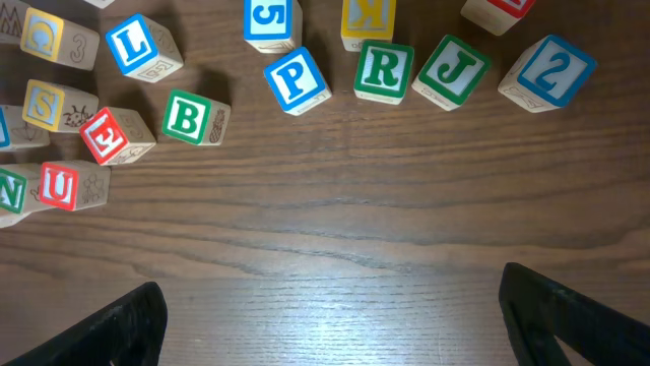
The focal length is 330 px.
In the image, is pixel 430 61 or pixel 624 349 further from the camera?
pixel 430 61

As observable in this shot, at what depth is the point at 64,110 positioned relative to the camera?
0.751ft

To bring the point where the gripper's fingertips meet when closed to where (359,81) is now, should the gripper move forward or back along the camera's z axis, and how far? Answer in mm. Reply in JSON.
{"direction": "forward", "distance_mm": 98}

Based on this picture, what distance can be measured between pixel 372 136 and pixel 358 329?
0.140 metres

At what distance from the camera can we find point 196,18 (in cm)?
23.4

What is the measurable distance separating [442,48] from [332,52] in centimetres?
7.3

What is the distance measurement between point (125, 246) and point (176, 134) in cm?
11.6

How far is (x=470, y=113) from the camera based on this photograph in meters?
0.213

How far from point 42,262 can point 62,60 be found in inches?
6.81

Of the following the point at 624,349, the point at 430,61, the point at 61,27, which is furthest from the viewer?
the point at 61,27

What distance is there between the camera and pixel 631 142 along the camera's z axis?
7.88 inches

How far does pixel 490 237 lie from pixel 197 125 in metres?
0.206

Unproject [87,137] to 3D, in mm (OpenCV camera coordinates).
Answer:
(-161, -30, 225)

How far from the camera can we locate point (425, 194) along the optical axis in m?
0.223

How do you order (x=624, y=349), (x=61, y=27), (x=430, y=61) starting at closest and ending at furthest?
1. (x=624, y=349)
2. (x=430, y=61)
3. (x=61, y=27)

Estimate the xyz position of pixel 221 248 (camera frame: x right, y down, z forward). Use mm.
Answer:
(-76, 51, 251)

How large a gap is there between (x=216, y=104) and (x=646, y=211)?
27.9cm

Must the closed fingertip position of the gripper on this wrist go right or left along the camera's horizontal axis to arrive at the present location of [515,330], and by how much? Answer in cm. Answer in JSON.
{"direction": "right", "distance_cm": 5.3}

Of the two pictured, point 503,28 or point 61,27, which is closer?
point 503,28

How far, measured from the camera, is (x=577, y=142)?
0.205 meters

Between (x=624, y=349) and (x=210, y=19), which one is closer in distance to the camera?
(x=624, y=349)

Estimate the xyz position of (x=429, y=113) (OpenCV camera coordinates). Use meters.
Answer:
(0.071, -0.045, 0.217)

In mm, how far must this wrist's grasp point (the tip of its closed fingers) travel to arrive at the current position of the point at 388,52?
148

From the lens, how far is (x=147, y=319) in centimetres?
8.7

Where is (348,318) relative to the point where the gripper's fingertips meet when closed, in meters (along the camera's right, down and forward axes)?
(0.020, 0.066, 0.146)

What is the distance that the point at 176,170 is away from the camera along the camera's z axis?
9.84 inches

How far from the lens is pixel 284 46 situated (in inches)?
8.24
